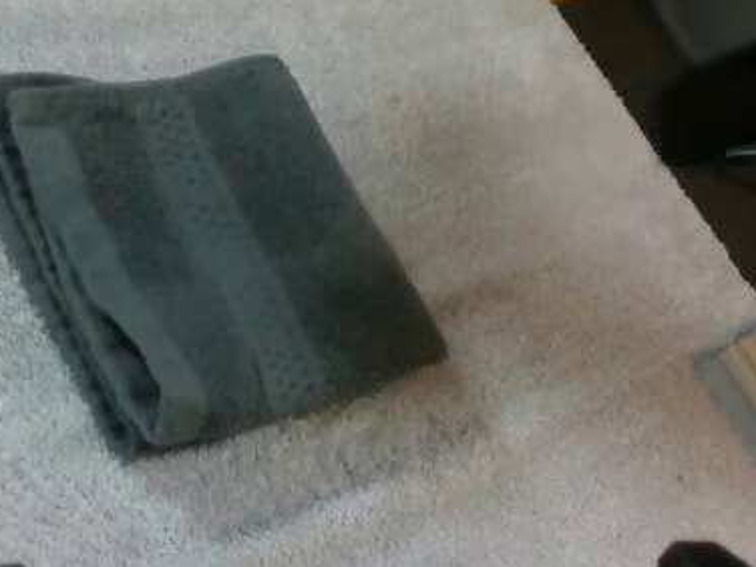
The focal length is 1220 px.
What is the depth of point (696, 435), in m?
0.561
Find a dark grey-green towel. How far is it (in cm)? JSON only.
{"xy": [210, 274], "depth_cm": 43.7}
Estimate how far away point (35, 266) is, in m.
0.414
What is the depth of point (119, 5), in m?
0.501
